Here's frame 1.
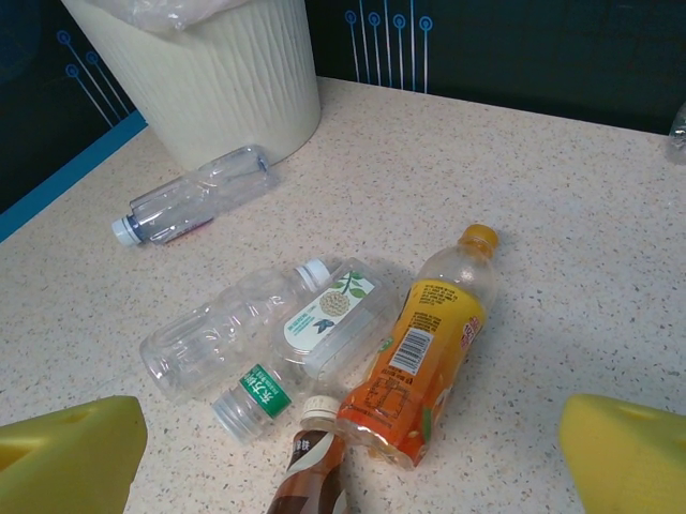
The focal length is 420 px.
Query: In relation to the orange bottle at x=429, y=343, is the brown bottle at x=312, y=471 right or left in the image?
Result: left
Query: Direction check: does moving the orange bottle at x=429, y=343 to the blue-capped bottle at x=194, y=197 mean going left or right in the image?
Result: left
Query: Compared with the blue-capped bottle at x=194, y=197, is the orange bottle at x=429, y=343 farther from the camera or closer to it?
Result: closer
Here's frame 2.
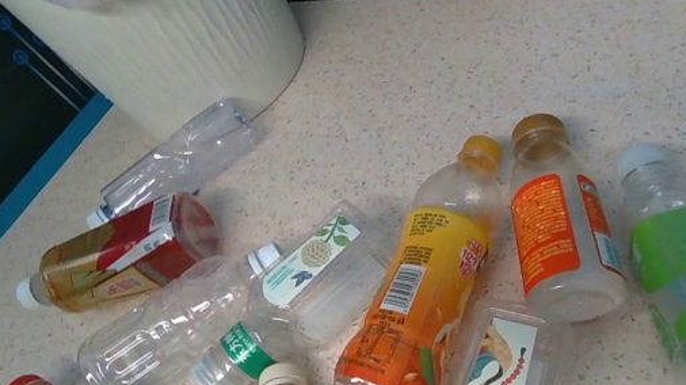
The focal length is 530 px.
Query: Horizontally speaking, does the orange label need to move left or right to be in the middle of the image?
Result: left
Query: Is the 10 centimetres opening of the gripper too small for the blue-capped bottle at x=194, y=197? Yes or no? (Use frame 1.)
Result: no
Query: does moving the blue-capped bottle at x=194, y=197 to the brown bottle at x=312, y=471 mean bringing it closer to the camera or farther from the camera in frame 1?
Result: closer
